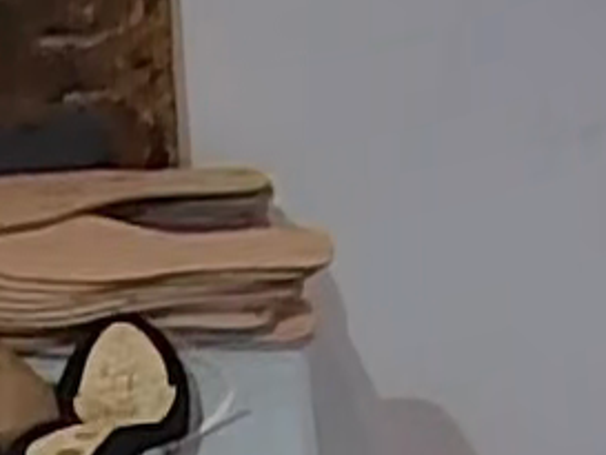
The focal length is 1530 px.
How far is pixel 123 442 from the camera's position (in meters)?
0.803

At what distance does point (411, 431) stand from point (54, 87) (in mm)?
467

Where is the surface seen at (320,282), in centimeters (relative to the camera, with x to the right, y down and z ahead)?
(1.1, 3.5, 97.3)

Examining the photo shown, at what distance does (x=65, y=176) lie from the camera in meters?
1.027

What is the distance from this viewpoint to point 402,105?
3.957ft

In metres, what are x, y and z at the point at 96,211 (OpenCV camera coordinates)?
(-0.137, -0.011, 1.008)

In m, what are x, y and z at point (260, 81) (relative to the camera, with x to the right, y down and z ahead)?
(-0.030, -0.102, 1.079)

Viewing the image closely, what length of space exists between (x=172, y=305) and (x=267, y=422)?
104 mm

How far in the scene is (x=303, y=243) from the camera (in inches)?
38.11

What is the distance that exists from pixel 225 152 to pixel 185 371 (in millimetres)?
231

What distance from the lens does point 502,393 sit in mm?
1374

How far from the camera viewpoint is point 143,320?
3.128 feet

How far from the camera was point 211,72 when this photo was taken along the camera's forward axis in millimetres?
1044

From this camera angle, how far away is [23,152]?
41.08 inches

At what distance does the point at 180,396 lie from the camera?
912 millimetres

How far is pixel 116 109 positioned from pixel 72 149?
1.75 inches

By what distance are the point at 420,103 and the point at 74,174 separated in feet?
1.025
